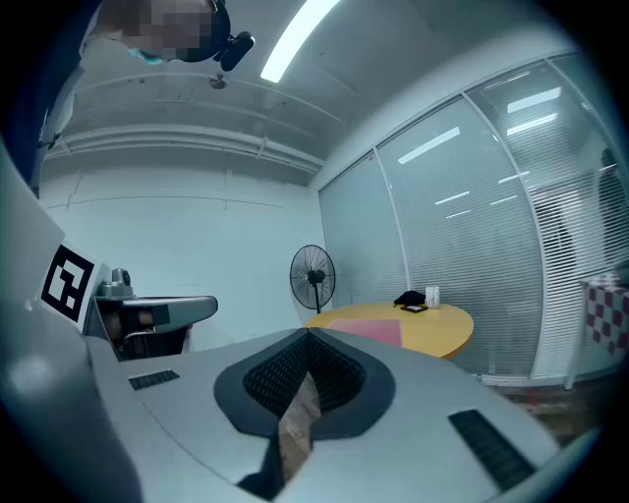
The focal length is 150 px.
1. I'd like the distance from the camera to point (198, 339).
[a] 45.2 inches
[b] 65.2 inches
[a]
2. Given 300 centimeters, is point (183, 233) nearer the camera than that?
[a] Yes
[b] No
[a]
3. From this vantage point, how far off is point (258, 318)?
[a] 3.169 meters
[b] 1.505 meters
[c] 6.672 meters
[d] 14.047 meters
[b]
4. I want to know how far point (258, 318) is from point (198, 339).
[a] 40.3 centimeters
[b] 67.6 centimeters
[b]
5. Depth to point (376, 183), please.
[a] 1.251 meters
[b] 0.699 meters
[a]
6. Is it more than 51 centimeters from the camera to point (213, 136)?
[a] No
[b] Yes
[b]
